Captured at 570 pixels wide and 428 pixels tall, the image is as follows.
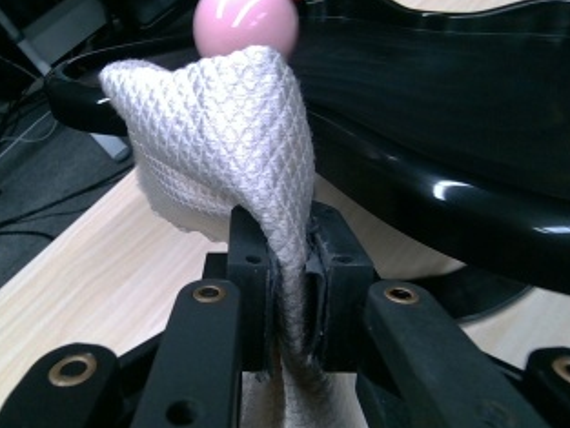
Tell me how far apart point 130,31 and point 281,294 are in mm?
1246

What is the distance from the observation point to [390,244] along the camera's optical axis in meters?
0.345

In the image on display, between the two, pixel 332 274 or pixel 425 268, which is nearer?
pixel 332 274

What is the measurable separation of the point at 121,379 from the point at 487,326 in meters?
0.297

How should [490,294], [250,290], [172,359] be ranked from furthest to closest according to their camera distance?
[490,294], [250,290], [172,359]

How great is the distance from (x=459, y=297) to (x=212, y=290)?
0.276 m

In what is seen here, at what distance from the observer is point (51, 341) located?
362 millimetres

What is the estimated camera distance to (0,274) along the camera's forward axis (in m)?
1.235

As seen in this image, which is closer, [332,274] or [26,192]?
[332,274]

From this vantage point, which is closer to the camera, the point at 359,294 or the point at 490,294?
the point at 359,294

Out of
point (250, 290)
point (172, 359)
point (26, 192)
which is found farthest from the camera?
point (26, 192)

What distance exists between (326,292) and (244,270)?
1.7cm

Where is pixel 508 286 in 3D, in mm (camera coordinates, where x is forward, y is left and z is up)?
(304, -163, -53)

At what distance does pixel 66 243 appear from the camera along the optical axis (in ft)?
1.390

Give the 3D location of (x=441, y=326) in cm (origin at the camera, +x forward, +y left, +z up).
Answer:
(6.5, -2.5, -1.8)

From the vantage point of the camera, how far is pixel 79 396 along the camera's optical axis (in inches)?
2.01

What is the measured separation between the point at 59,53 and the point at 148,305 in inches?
56.08

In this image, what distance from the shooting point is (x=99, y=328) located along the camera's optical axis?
1.177ft

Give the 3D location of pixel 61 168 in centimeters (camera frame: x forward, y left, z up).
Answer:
(144.4, 86.3, 17.6)

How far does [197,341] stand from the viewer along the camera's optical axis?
59 mm

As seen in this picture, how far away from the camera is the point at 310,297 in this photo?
0.089 metres

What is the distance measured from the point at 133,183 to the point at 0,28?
137.6 centimetres

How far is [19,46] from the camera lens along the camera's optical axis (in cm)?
127.4
